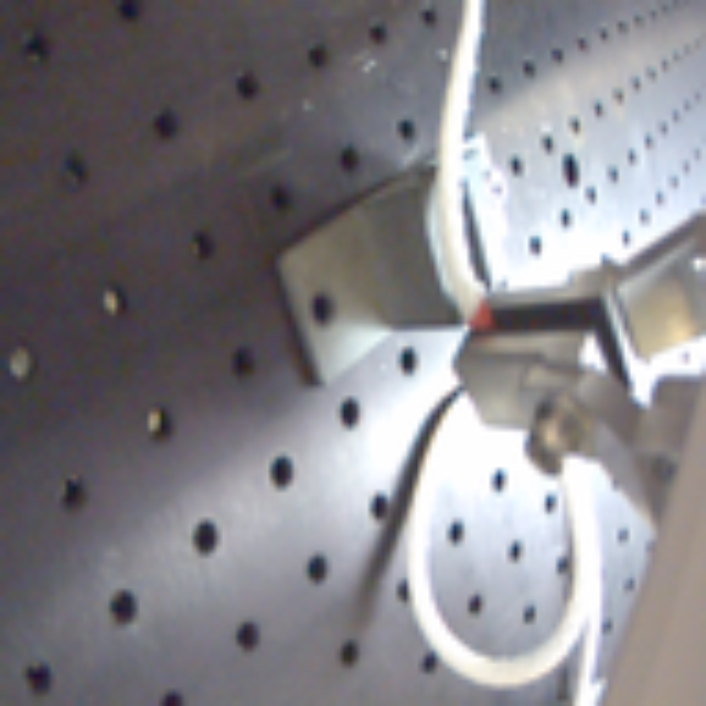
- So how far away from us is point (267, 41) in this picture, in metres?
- 0.145 m
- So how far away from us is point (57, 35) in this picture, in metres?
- 0.113 m
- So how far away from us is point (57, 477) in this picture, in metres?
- 0.115 m
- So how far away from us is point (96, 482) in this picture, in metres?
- 0.120 m
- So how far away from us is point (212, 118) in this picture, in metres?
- 0.136 m
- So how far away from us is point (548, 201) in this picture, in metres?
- 0.218 m
